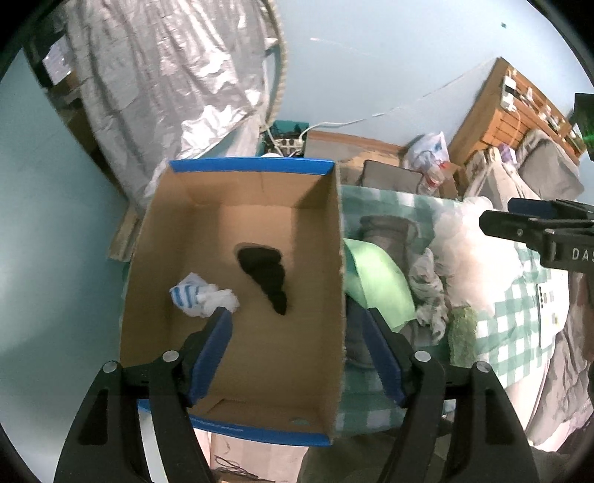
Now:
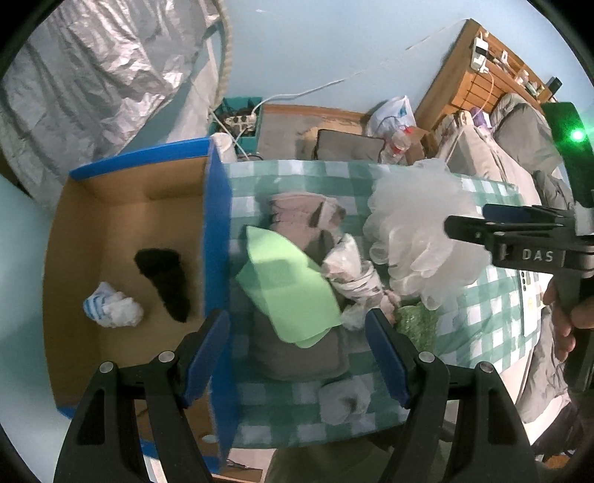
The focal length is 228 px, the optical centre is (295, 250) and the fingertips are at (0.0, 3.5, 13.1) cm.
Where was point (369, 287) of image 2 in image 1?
[438, 289]
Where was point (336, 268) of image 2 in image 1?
[421, 271]
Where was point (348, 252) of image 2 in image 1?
[429, 260]
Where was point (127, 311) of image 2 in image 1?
[226, 301]
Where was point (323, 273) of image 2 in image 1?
[412, 275]
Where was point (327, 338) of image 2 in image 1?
[404, 330]
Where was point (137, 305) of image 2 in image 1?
[234, 297]
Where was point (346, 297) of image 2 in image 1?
[419, 297]
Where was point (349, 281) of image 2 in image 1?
[427, 282]
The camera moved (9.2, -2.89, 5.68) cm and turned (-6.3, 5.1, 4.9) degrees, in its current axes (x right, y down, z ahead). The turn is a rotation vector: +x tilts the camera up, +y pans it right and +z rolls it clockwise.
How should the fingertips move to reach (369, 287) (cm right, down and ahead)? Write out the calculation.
Same point in image 1: (438, 289)
Lens distortion: too large to triangulate
Estimated depth ~ 21.5 cm
Right of the camera ~ 7.4 cm
Down from the camera ~ 3.7 cm
Offset = (right, down, depth) - fingertips = (7.4, 3.7, 21.5) - (0.0, 3.5, 13.1) = (7.4, 0.2, 8.4) cm
Between the fingers? no
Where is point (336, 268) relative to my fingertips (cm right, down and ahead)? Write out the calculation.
Same point in image 1: (421, 271)
Lens distortion: too large to triangulate
Estimated depth ~ 19.2 cm
Right of the camera = (x - centre x) * depth / focal length = (336 - 295) * 19.2 / 228 = 3.5 cm
Down from the camera = (y - centre y) * depth / focal length = (268 - 250) * 19.2 / 228 = 1.5 cm
Offset = (right, down, depth) - fingertips = (3.5, 1.5, 19.2) - (0.0, 3.5, 13.1) = (3.5, -2.0, 6.1) cm
Between the fingers? no
